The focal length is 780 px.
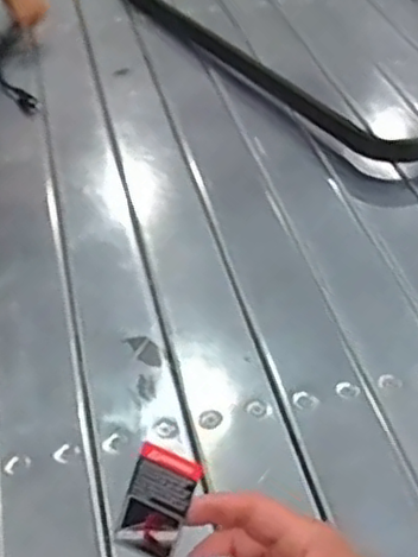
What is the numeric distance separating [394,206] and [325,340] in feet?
0.998

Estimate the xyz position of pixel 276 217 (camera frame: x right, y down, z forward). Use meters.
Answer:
(0.096, -0.087, 1.111)

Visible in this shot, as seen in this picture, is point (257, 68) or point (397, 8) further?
point (397, 8)

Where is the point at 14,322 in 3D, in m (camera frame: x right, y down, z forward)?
(-0.239, 0.054, 0.979)

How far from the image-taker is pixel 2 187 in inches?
47.23

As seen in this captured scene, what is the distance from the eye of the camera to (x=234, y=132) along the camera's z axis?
1.302m

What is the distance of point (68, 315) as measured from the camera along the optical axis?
96.7cm

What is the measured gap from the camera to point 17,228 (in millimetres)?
1114

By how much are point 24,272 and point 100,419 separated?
0.942ft

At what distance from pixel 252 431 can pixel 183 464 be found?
421 mm

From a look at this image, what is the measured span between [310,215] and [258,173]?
0.133 metres

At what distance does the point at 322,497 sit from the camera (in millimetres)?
767

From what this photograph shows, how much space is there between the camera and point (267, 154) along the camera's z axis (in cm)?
125.0

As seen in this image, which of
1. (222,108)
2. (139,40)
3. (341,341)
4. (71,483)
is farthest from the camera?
(139,40)

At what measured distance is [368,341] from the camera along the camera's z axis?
90.2 centimetres

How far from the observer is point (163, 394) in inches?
34.12

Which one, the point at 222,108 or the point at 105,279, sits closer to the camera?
the point at 105,279

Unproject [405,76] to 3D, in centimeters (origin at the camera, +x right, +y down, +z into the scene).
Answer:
(37.8, -38.8, 147.7)

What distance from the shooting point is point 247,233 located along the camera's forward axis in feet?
3.504

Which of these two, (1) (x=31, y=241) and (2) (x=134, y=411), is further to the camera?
(1) (x=31, y=241)

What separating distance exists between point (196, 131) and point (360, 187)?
0.303m

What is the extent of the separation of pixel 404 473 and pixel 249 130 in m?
0.707

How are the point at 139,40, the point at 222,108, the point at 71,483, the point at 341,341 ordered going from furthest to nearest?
the point at 139,40 > the point at 222,108 > the point at 341,341 > the point at 71,483
